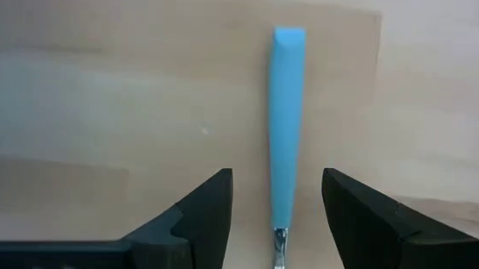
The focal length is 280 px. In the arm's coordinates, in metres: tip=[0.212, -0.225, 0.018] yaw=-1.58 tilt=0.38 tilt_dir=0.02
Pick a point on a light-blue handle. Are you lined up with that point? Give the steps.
Light-blue handle: at (286, 128)
Where the gripper would land: (281, 176)
Error right in the picture ≈ 0.002 m
Error up in the picture ≈ 0.021 m
Picture right, in the arm's axes = (cos(yaw), sin(yaw)) = (cos(-1.58), sin(-1.58)) = (-0.009, -1.000)
Picture up, in the arm's axes = (-sin(yaw), cos(yaw)) = (1.000, -0.009)
Move = error right × picture right + error up × picture up = 0.002 × (-0.009, -1.000) + 0.021 × (1.000, -0.009) = (0.021, -0.002) m
Goal = tip + move = (0.212, -0.225) + (0.021, -0.002) = (0.233, -0.227) m
Distance to move = √(0.021² + (-0.002)²) = 0.021 m
Lined up (within 0.02 m)? 0.021 ≥ 0.02, so no
